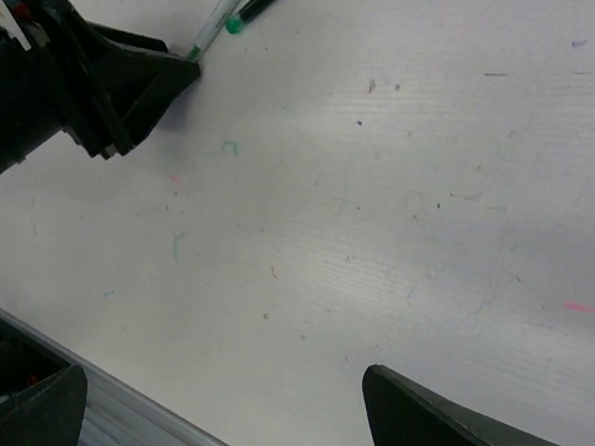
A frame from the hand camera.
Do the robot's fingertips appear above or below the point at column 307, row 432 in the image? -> Above.
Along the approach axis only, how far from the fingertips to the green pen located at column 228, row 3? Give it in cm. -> 26.9 cm.
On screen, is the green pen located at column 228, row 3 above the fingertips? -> Yes.
